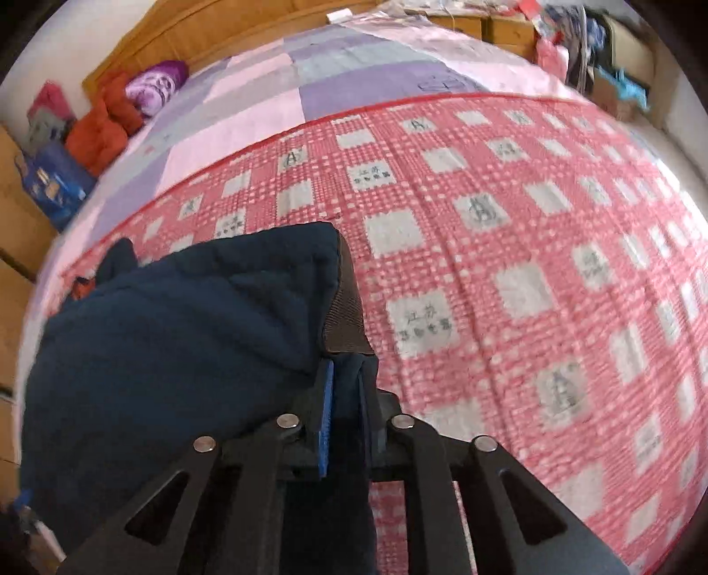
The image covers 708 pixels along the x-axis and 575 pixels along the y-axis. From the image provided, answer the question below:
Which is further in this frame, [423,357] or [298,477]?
[423,357]

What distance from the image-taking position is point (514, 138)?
0.233 metres

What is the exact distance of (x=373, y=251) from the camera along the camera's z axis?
0.203 metres

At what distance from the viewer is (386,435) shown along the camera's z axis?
0.073 meters

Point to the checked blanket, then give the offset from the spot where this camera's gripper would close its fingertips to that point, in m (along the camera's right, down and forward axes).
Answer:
[531, 265], offset (0.137, -0.062, 0.039)

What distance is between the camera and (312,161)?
0.276m

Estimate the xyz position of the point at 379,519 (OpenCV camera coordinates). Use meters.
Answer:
(0.019, 0.133, 0.122)

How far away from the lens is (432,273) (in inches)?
7.27

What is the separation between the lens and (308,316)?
0.145 metres

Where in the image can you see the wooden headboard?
[221, 26]

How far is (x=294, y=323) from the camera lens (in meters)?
0.143

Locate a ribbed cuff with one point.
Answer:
(345, 309)

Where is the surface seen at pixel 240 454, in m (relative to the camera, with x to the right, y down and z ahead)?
(-0.031, 0.045, 0.065)

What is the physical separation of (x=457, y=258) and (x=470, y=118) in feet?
0.756

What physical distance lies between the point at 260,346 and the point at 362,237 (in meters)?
0.119

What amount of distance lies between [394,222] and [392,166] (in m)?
0.078

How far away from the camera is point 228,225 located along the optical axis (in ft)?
0.882

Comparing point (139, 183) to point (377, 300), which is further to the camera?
point (139, 183)

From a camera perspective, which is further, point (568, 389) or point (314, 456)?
point (568, 389)

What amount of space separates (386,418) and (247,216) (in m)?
0.255
